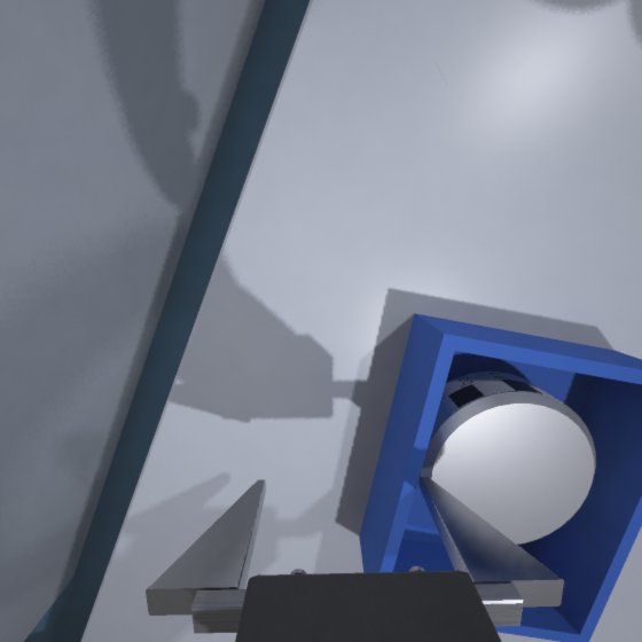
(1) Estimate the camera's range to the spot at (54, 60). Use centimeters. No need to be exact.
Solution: I'd say 31 centimeters.
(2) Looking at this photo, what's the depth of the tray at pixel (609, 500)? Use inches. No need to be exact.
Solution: I'd say 7 inches.
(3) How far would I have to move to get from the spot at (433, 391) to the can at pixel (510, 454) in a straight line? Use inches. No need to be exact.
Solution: They're about 2 inches apart.
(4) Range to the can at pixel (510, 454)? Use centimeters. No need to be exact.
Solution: Looks like 16 centimeters.
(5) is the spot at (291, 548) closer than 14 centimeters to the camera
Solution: no
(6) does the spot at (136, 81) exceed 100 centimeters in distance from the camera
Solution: no
